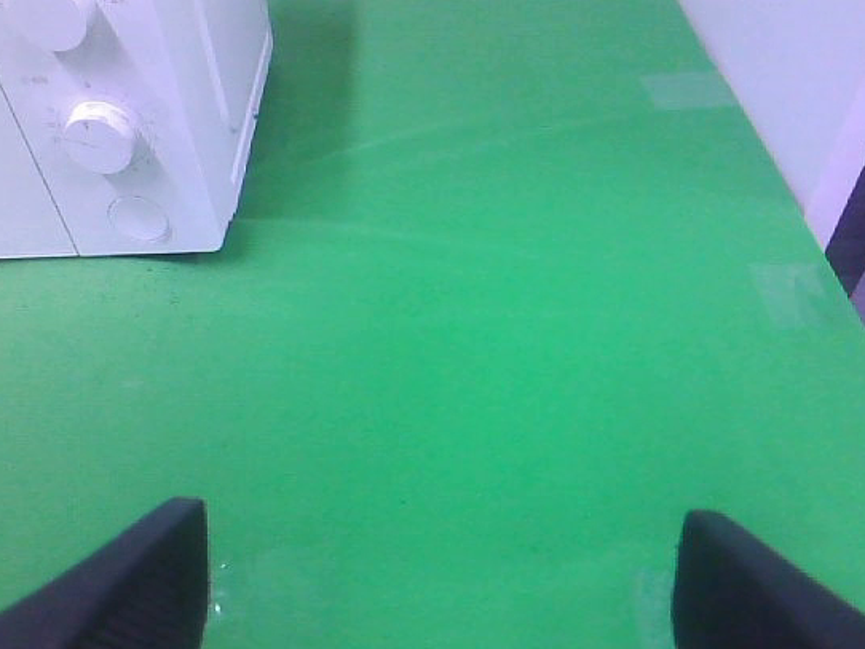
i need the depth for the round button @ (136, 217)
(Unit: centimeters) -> 49.2
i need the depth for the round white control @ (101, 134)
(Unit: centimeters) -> 43.2
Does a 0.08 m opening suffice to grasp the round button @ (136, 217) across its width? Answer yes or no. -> yes
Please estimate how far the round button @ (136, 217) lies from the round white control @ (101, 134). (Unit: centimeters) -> 6.9
